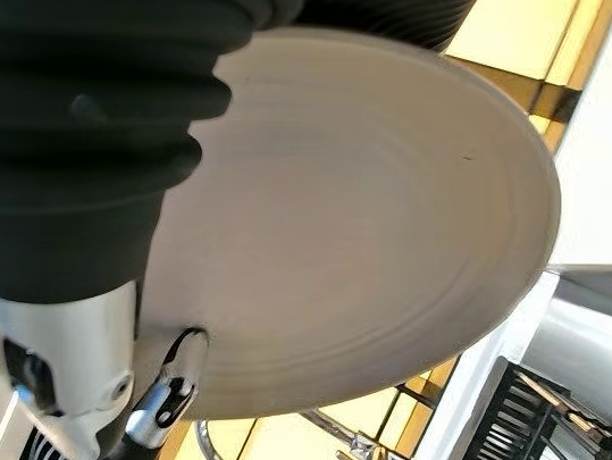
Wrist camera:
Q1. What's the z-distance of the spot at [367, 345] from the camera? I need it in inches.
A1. 8.7 in

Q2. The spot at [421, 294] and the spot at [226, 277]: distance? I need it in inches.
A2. 3.9 in

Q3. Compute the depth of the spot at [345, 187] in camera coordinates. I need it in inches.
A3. 6.2 in

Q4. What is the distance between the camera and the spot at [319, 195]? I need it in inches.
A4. 6.5 in

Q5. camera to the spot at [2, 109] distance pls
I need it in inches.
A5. 1.9 in

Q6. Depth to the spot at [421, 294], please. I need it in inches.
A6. 7.4 in

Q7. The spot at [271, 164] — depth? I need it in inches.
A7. 5.6 in

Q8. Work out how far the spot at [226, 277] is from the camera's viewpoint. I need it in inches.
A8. 7.1 in

